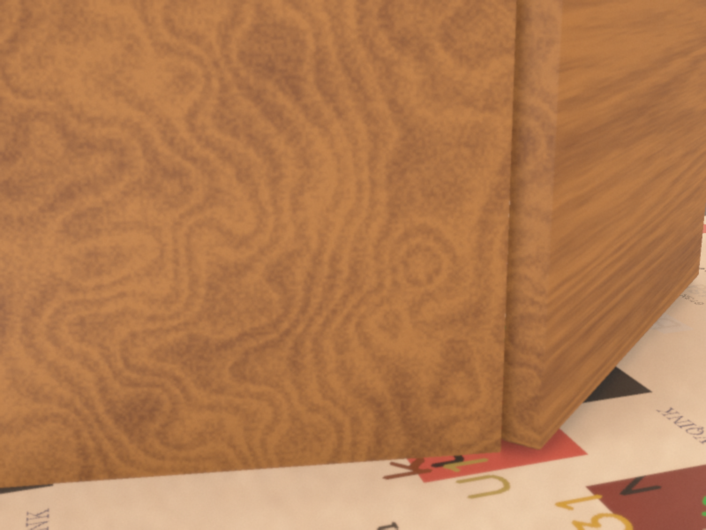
- From this vantage point, how far off is pixel (371, 177), in centimetres?
- 28.2 centimeters
- Along the viewing direction, how far away is pixel (496, 426), in centimetres?
- 31.2 centimeters
- I want to know how far pixel (505, 404) is from the camera. (in centimetres)
- 31.3 centimeters
- I'm checking: pixel (327, 172) further than 20 centimeters from the camera?
- yes
- Give me the depth of pixel (528, 150). (in centimetres)
- 28.5 centimeters
- In this image, is pixel (484, 522) over 68 centimeters away from the camera?
- no
- How far does the camera sit from pixel (419, 280), in centimetres?
- 29.3 centimeters
